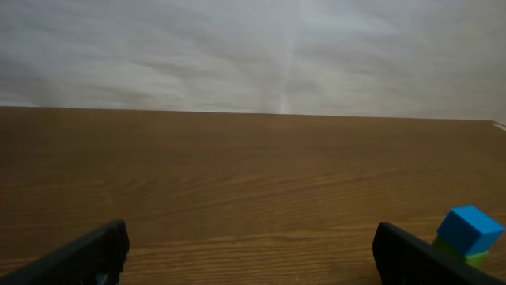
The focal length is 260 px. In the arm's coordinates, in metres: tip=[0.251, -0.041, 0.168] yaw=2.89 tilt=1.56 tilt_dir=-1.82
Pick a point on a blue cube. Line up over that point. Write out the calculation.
Blue cube: at (470, 230)
Going straight down, the gripper lands: below the picture
Gap right in the picture ≈ 0.175 m
Gap up in the picture ≈ 0.084 m
Picture right, in the arm's axes = (cos(yaw), sin(yaw)) = (cos(2.89), sin(2.89)) = (-0.969, 0.249)
Picture up, in the arm's axes = (-sin(yaw), cos(yaw)) = (-0.249, -0.969)
Move = gap right × picture right + gap up × picture up = 0.175 × (-0.969, 0.249) + 0.084 × (-0.249, -0.969) = (-0.190, -0.038) m
Target = tip + move = (0.251, -0.041) + (-0.190, -0.038) = (0.061, -0.079) m
Distance to move = √((-0.190)² + (-0.038)²) = 0.194 m
Lined up to begin with (within 0.02 m)? 0.194 ≥ 0.02, so no
